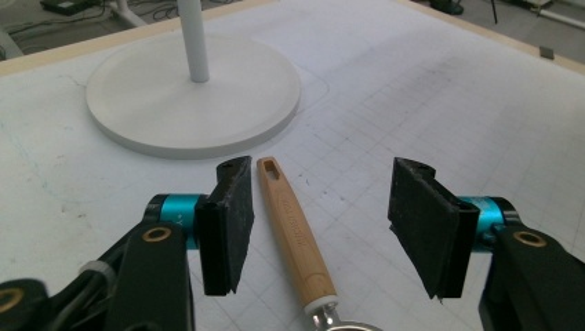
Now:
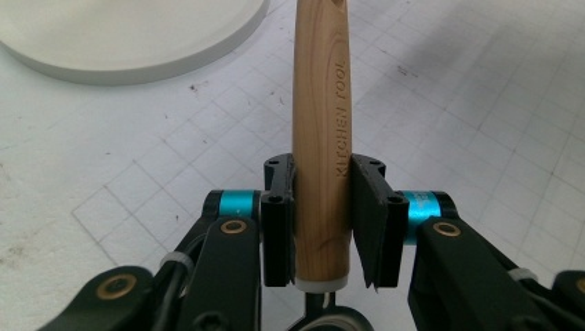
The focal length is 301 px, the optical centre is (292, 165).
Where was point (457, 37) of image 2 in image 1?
[444, 142]
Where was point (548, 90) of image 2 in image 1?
[517, 188]
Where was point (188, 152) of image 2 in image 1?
hidden
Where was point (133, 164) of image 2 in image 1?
hidden
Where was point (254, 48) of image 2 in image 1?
[286, 139]
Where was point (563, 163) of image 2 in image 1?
hidden
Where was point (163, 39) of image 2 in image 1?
[218, 127]
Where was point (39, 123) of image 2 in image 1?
[116, 184]
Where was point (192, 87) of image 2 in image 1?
hidden
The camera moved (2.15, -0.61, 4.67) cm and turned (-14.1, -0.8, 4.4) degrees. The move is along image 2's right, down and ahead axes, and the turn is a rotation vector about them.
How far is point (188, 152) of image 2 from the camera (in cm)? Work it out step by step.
Same point in image 1: hidden, so can't triangulate
Estimated depth ≈ 17.5 cm
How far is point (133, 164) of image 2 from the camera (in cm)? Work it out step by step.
Same point in image 1: hidden, so can't triangulate
Estimated depth ≈ 17.0 cm
